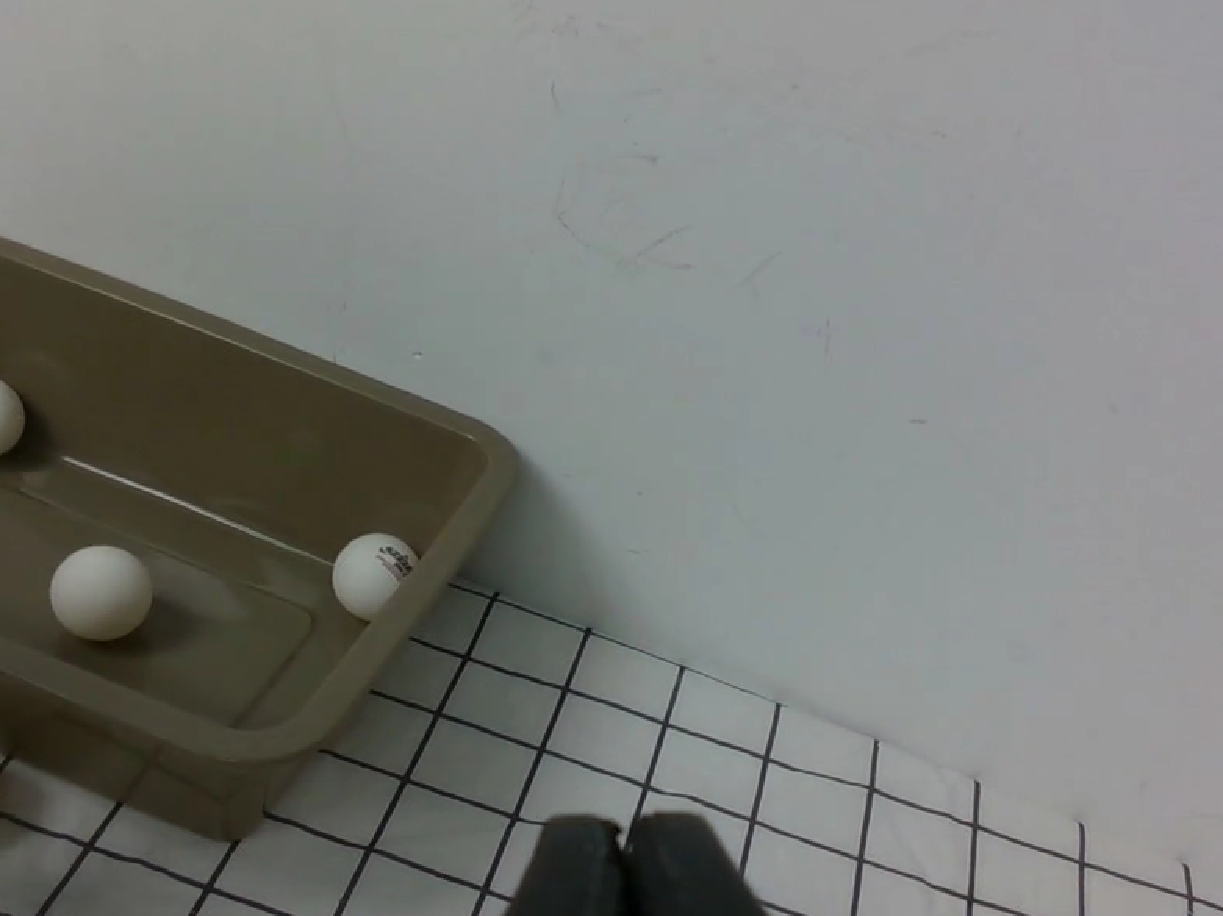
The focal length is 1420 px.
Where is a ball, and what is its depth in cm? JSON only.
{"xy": [100, 588], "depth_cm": 59.2}
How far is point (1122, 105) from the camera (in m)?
0.460
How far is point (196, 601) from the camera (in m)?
0.643
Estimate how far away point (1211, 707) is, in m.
0.591
